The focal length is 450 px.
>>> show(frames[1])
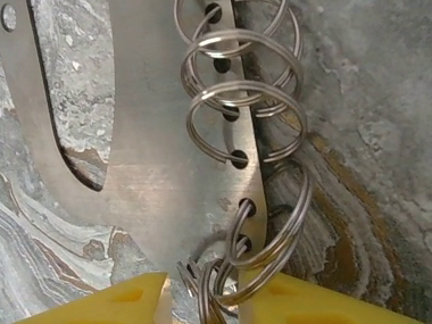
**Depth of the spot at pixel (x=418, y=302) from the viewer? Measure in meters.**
0.084 m

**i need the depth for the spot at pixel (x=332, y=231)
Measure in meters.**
0.089 m

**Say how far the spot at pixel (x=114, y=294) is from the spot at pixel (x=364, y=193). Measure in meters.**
0.049 m

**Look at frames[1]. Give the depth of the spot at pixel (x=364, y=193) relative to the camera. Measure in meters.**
0.084 m

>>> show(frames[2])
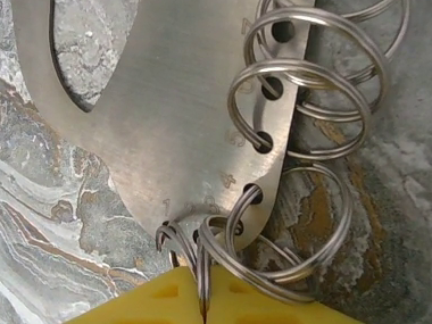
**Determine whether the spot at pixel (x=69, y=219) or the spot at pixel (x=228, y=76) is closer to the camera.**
The spot at pixel (x=228, y=76)

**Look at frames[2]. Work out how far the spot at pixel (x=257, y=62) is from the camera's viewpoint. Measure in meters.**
0.073 m

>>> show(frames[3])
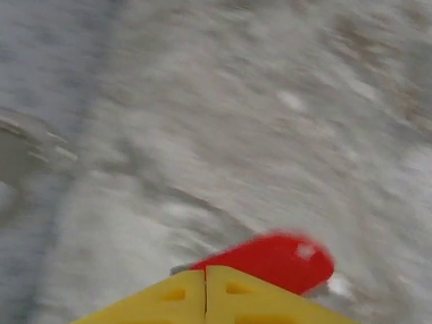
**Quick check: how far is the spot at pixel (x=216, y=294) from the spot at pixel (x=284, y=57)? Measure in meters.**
0.418 m

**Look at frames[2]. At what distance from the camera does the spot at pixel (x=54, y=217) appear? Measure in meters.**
0.125 m

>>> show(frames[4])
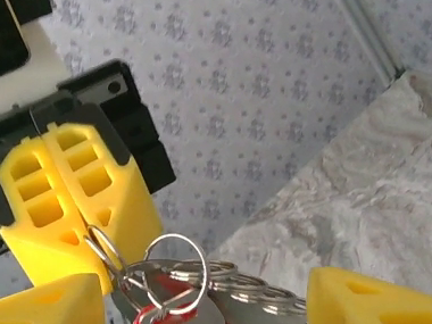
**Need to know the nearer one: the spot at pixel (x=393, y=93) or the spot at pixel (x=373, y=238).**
The spot at pixel (x=373, y=238)

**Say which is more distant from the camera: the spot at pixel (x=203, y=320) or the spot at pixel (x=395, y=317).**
The spot at pixel (x=203, y=320)

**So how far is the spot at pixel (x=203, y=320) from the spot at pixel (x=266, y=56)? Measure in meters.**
0.742 m

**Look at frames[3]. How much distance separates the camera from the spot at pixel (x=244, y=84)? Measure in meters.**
0.504 m

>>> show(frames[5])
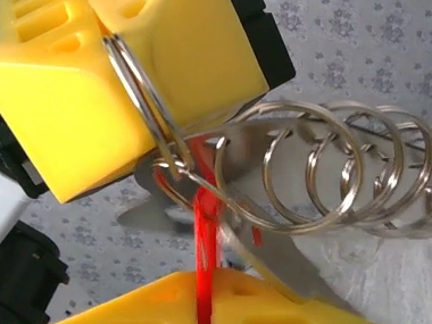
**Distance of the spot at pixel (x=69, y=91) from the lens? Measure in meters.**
0.067 m

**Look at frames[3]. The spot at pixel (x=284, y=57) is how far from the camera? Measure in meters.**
0.469 m

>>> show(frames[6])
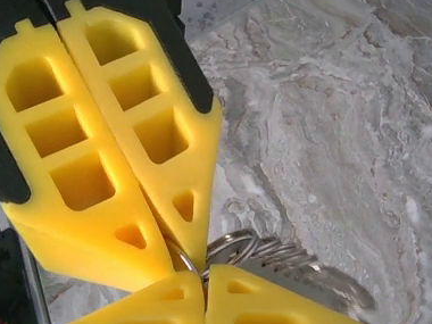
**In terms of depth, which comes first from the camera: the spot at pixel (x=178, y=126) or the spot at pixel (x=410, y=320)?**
The spot at pixel (x=178, y=126)

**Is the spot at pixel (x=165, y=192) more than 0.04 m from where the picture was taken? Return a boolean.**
True

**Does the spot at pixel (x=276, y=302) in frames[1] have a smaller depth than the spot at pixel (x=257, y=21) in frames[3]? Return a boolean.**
True

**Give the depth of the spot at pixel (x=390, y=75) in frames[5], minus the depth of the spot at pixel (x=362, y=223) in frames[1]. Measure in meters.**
0.659 m

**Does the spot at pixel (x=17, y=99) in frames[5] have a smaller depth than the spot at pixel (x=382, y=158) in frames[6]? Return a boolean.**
True

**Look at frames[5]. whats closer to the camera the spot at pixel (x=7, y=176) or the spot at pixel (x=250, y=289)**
The spot at pixel (x=250, y=289)

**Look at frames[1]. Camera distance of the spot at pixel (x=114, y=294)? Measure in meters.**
0.081 m

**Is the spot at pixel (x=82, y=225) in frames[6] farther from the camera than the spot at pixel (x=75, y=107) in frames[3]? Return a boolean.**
False

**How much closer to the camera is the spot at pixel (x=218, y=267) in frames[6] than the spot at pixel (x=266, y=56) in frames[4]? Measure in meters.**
0.737 m

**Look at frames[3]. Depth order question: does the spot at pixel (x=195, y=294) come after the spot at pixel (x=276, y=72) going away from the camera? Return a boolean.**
False

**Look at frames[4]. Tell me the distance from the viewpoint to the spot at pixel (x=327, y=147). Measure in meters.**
0.865 m

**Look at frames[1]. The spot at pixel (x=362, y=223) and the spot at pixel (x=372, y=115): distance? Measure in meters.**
0.021 m

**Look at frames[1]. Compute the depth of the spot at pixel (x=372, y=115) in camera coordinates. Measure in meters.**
0.079 m

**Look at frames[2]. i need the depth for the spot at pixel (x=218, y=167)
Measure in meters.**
0.089 m

